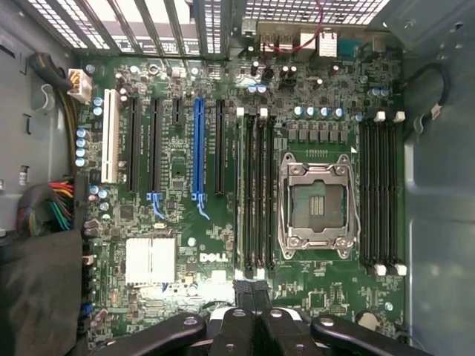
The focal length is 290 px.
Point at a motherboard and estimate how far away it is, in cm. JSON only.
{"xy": [251, 168], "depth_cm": 28.7}
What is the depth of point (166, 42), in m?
0.26
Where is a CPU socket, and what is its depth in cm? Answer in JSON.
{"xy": [317, 204], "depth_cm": 28.8}
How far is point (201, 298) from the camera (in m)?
0.28
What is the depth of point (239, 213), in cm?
28.2
